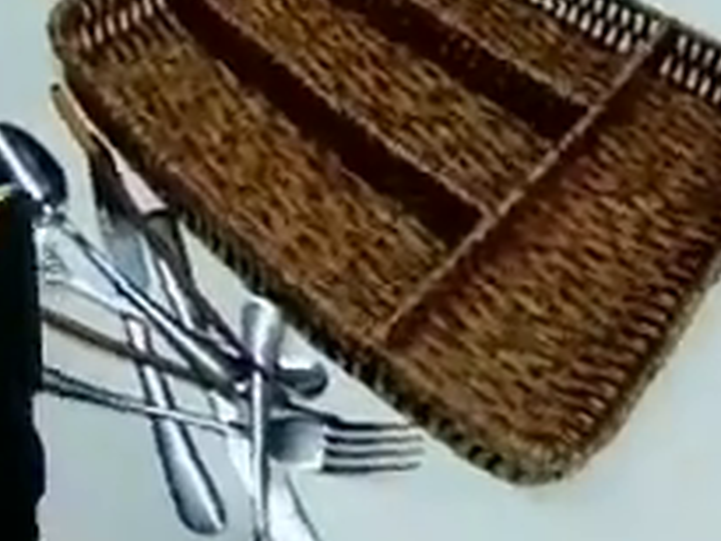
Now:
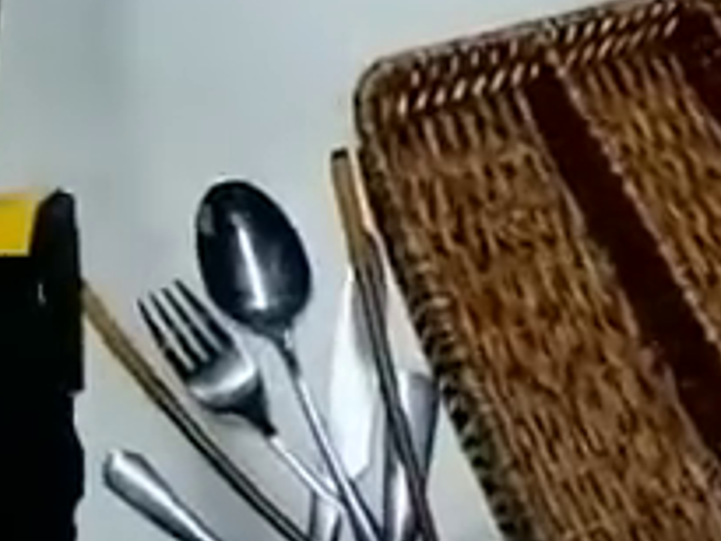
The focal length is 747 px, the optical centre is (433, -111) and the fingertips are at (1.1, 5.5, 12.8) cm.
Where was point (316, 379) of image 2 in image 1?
[90, 235]
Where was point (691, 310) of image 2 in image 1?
[337, 111]
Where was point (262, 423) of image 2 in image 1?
[61, 273]
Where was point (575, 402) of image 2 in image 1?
[271, 190]
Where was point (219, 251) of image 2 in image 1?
out of view
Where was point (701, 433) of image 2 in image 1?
[372, 184]
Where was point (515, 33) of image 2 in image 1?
out of view
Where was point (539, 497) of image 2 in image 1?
[273, 261]
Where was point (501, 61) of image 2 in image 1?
out of view
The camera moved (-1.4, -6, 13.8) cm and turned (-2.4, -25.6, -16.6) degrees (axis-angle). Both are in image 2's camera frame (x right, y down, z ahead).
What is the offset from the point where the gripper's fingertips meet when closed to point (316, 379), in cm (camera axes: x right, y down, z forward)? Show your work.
In image 1: (90, 235)
Lens distortion: too large to triangulate
Depth: about 23.4 cm
Right of the camera: about -4.4 cm
Down from the camera: about 18.5 cm
Offset = (right, down, depth) - fingertips = (-4.4, 18.5, 23.4) - (1.1, 5.5, 12.8) = (-5.5, 13.0, 10.6) cm
Between the fingers? no
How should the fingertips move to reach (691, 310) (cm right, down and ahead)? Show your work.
In image 1: (337, 111)
Lens distortion: too large to triangulate
Depth: about 22.1 cm
Right of the camera: about 9.0 cm
Down from the camera: about 14.9 cm
Offset = (right, down, depth) - fingertips = (9.0, 14.9, 22.1) - (1.1, 5.5, 12.8) = (7.9, 9.4, 9.3) cm
Between the fingers? no
